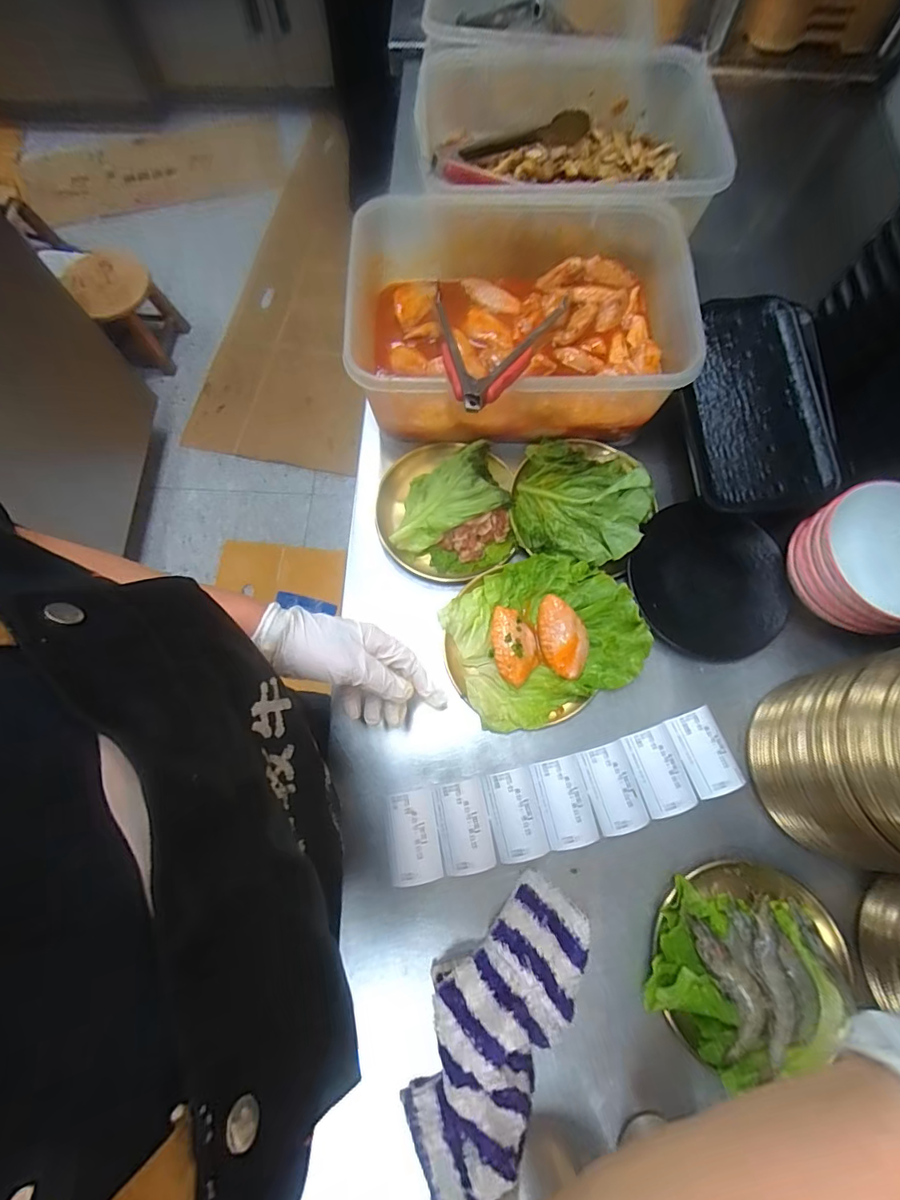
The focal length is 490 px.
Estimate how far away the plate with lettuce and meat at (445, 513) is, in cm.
53.4
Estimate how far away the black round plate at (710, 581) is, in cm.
52.0
